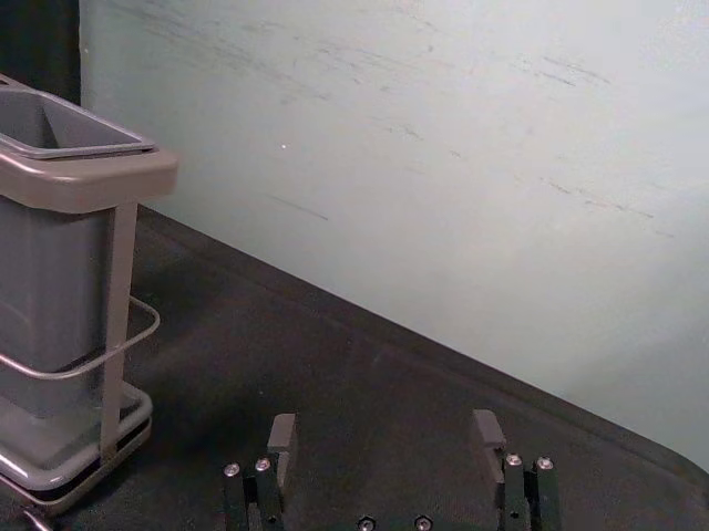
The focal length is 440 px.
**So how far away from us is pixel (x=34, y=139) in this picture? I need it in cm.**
Approximately 18.4cm.

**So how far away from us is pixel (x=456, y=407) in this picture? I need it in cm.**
Approximately 34.4cm.

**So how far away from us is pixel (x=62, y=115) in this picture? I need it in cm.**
Approximately 17.9cm.

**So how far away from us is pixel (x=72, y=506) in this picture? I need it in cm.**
Approximately 20.5cm.

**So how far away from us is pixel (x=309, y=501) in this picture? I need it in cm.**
Approximately 24.6cm.

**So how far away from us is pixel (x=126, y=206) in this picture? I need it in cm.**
Approximately 15.8cm.

